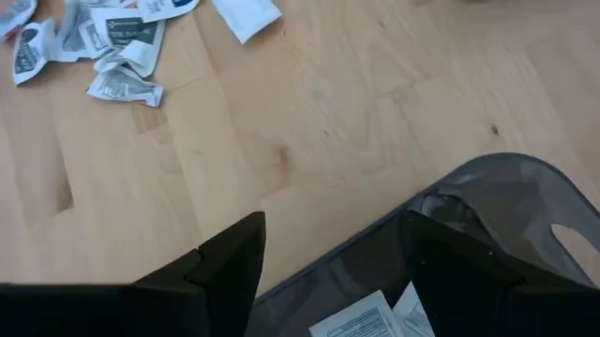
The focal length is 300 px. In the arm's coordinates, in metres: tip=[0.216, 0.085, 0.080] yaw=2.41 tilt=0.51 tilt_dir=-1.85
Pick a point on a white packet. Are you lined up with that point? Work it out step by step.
White packet: at (117, 84)
Where the gripper would land: (351, 210)
Gap right in the image ≈ -0.174 m
Gap up in the image ≈ 0.094 m
Image right, in the arm's axes = (cos(yaw), sin(yaw)) = (cos(2.41), sin(2.41)) = (-0.744, 0.668)
Image up, in the arm's axes = (-sin(yaw), cos(yaw)) = (-0.668, -0.744)
Move = gap right × image right + gap up × image up = -0.174 × (-0.744, 0.668) + 0.094 × (-0.668, -0.744) = (0.067, -0.186) m
Target = tip + move = (0.216, 0.085) + (0.067, -0.186) = (0.283, -0.101) m
Distance to move = √(0.067² + (-0.186)²) = 0.198 m
Lined up (within 0.02 m)? 0.198 ≥ 0.02, so no
